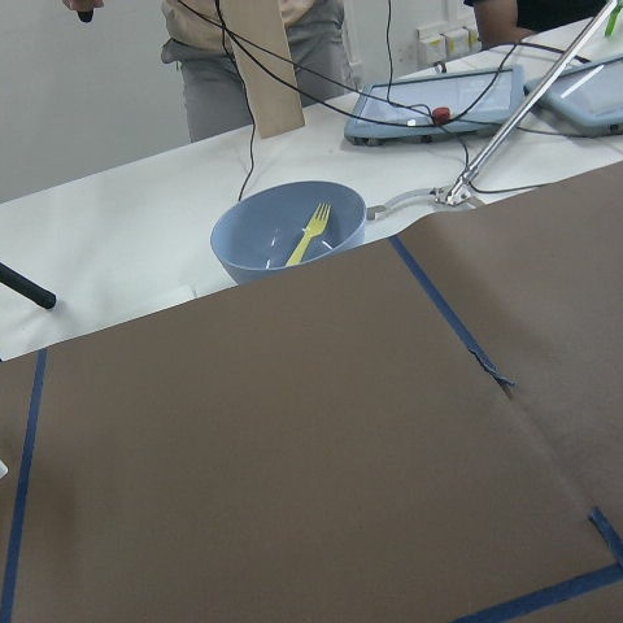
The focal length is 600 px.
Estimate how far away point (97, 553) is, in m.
0.45
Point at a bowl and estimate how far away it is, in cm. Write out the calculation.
Pixel: (257, 234)
Endpoints: (213, 250), (362, 201)
Apparent size = √((362 − 213)² + (250 − 201)²) = 157 px
Real size ≈ 19.4 cm
Depth = focal length × real size / apparent size = 600 × 19.4 / 157 = 74.1 cm
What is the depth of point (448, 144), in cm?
98.3
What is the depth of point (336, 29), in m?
1.42
